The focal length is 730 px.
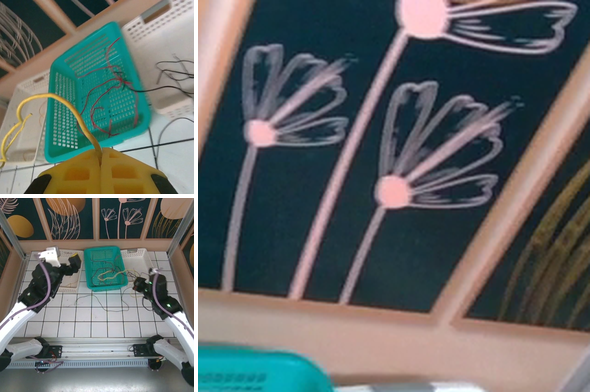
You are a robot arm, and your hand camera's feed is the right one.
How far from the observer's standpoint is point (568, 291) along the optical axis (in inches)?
34.19

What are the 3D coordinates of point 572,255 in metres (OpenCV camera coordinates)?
(0.186, 0.064, 0.835)

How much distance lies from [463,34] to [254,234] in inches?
9.62

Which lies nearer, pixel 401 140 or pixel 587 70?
pixel 401 140

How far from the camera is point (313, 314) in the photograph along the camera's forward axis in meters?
0.73

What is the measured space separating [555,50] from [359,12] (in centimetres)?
19.1

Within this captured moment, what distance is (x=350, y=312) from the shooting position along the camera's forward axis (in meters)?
0.75

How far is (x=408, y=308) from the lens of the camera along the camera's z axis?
0.78 metres

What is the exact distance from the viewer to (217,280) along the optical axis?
653 millimetres

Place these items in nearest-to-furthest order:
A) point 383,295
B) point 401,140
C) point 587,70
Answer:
1. point 401,140
2. point 587,70
3. point 383,295

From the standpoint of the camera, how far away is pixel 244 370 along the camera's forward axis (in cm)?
61.1

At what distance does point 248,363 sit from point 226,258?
0.321 ft

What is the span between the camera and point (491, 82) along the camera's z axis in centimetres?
66.1

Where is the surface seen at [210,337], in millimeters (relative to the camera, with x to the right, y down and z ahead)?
(-177, 138, 687)

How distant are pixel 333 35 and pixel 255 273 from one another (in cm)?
23.2

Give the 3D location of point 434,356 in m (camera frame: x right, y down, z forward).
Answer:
(0.043, 0.180, 0.837)

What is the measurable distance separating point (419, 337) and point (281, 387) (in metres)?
0.22

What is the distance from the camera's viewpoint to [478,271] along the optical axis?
0.79 metres

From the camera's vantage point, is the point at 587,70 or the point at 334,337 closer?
the point at 587,70

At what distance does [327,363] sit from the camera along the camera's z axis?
30.43 inches

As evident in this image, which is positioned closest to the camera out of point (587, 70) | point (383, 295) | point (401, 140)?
point (401, 140)

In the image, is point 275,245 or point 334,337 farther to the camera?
point 334,337

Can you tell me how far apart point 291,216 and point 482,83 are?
0.20 metres
